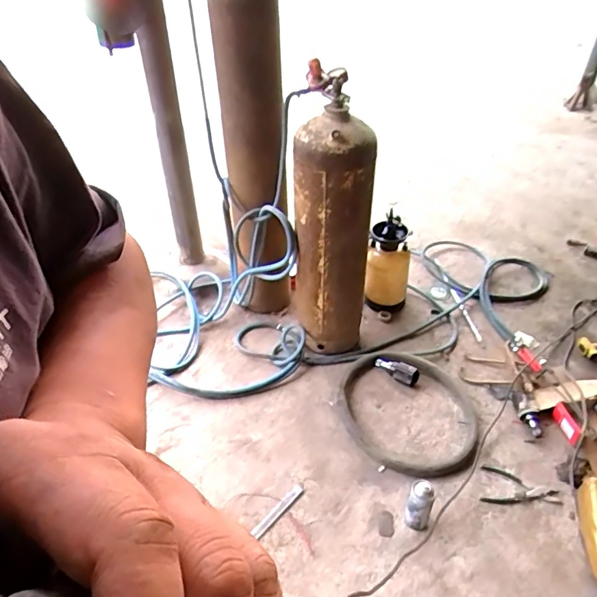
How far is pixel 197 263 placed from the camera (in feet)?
7.117

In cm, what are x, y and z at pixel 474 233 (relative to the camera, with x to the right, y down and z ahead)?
(91.9, -34.2, 253.3)

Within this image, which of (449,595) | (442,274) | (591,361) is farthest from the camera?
(442,274)

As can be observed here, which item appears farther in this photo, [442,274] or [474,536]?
[442,274]

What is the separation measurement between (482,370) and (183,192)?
1.359m

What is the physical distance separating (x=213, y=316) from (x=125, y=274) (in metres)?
1.709

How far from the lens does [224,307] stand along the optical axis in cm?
204.5

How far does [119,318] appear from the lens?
0.315 meters

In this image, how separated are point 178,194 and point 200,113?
1.263 ft

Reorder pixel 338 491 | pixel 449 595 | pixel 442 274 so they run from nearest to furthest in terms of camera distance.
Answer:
pixel 449 595 → pixel 338 491 → pixel 442 274

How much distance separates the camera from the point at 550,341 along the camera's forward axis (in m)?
2.033

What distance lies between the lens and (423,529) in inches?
54.24

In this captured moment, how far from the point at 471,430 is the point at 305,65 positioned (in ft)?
4.245

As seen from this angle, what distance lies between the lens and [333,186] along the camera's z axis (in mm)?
1420

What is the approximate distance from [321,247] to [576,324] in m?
1.311

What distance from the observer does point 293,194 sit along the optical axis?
1531mm

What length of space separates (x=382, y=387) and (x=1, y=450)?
1.705 metres

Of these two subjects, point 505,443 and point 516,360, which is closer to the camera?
point 505,443

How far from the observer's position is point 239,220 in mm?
1791

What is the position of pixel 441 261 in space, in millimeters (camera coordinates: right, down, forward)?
(707, -184, 2385)

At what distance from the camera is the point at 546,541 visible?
1.378 metres

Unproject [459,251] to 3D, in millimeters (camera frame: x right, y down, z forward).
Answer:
(819, -239, 2469)

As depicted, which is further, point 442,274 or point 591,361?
point 442,274
